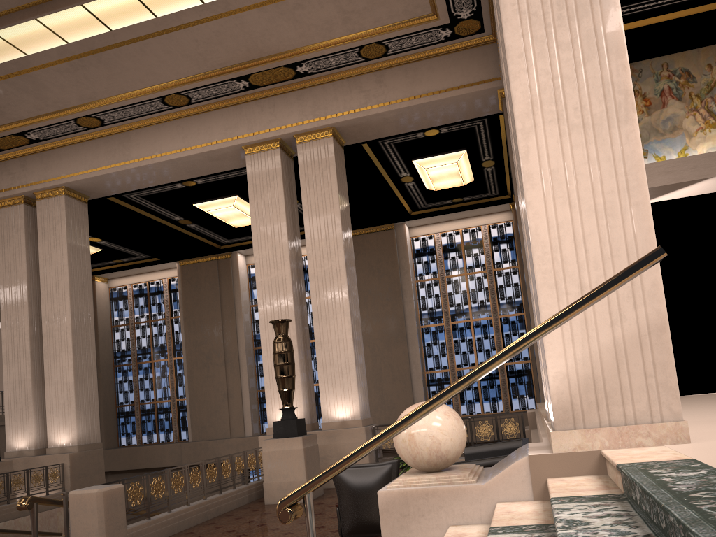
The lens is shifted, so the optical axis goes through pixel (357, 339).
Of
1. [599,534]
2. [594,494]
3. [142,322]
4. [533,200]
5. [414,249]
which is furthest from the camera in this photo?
[142,322]

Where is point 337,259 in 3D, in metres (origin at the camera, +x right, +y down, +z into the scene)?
(-0.37, -1.42, 10.94)

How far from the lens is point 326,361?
35.6ft

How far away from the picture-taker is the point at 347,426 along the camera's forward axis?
419 inches

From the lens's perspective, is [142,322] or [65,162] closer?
[65,162]

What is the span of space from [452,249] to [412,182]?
3488 mm

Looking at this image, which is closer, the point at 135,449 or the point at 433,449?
the point at 433,449

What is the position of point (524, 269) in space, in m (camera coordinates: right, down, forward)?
(2.72, -1.14, 10.06)

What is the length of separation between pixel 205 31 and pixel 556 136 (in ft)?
25.1

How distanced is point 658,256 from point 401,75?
8.82 metres

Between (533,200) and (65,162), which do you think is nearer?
(533,200)

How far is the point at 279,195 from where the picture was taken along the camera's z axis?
11.3 meters

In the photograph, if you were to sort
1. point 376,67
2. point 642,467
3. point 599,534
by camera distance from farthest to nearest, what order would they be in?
point 376,67 → point 642,467 → point 599,534

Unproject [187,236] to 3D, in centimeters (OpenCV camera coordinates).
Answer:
(-472, -284, 1707)

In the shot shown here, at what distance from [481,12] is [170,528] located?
8786 millimetres

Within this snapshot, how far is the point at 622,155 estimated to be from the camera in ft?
12.1

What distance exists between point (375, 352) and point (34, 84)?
1038 centimetres

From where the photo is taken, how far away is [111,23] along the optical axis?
30.0 feet

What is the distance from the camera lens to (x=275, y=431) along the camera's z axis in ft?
31.0

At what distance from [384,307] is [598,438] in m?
14.1

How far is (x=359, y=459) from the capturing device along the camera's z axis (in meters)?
3.37

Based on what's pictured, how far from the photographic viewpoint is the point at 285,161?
1163 centimetres

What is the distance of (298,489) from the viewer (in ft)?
11.0
